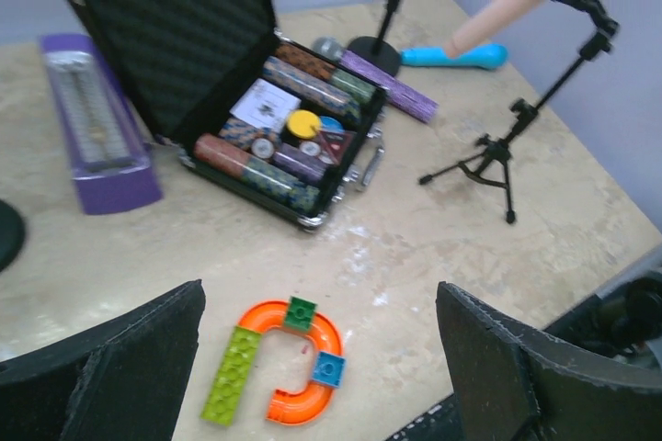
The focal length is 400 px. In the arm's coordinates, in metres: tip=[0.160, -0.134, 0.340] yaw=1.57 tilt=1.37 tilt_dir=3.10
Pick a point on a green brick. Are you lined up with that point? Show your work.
Green brick: at (228, 383)
Spot straight below the gripper: (264, 395)
Error right in the image ≈ -0.039 m
Error up in the image ≈ 0.007 m
Image right, in the arm's axes = (cos(yaw), sin(yaw)) = (cos(1.57), sin(1.57)) = (0.001, 1.000)
Image up, in the arm's axes = (-sin(yaw), cos(yaw)) = (-1.000, 0.001)
Move = error right × image right + error up × image up = -0.039 × (0.001, 1.000) + 0.007 × (-1.000, 0.001) = (-0.007, -0.039) m
New position = tip + move = (0.160, -0.134) + (-0.007, -0.039) = (0.153, -0.173) m
Distance to move = √((-0.007)² + (-0.039)²) = 0.040 m
Lined up (within 0.02 m)? 0.040 ≥ 0.02, so no
